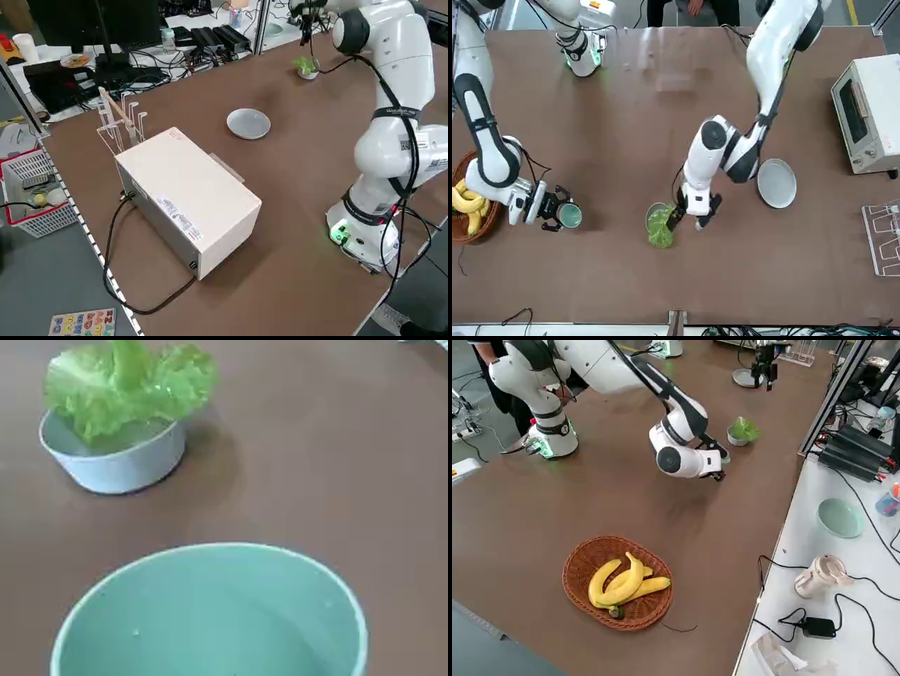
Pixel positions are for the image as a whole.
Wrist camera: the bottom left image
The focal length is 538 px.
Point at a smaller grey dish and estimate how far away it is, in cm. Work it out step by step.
Position in the image: (111, 461)
Edge pixels: (46, 449), (180, 461)
Apparent span = √((180 − 46)² + (461 − 449)²) = 135 px
Actual span ≈ 10.2 cm
Depth = focal length × actual span ÷ apparent span = 538 × 10.2 ÷ 135 = 40.6 cm
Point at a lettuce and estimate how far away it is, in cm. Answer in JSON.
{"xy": [129, 383], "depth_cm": 43.9}
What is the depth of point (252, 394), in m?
0.509
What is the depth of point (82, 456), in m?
0.391
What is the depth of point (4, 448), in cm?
49.9
